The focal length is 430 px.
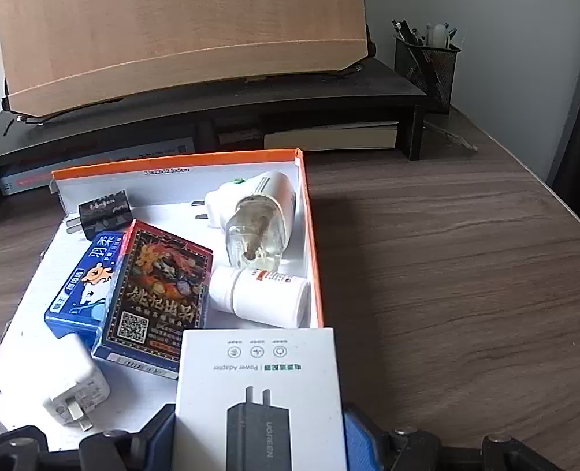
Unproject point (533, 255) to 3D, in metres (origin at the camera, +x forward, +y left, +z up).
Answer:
(0.334, -0.213, -0.009)

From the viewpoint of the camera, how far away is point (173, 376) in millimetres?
227

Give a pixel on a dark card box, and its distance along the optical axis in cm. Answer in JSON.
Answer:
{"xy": [159, 298], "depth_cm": 23.9}

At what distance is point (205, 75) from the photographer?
411mm

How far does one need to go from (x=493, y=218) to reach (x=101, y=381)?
1.156 ft

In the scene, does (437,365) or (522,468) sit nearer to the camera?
(522,468)

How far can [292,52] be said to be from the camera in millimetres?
419

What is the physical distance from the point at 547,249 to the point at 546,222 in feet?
0.152

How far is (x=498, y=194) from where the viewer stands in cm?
40.8

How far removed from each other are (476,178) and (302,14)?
250 millimetres

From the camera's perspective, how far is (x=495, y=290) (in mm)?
301

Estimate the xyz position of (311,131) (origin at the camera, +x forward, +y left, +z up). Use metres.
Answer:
(0.438, -0.022, 0.108)

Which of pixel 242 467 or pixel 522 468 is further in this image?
pixel 242 467

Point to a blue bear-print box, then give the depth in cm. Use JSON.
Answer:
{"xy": [84, 290], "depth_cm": 25.5}

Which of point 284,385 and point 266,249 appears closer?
point 284,385

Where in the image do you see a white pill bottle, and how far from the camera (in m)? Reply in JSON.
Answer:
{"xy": [260, 295], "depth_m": 0.256}

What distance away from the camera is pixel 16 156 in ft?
1.158

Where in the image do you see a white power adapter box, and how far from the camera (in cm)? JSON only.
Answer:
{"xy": [260, 414], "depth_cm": 12.2}

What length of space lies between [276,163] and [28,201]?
0.284 meters

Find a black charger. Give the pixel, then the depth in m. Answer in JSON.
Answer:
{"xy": [101, 215], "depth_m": 0.343}

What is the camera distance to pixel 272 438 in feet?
0.381

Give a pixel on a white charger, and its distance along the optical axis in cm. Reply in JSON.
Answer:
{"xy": [75, 388], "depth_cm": 20.3}

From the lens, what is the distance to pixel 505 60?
628mm
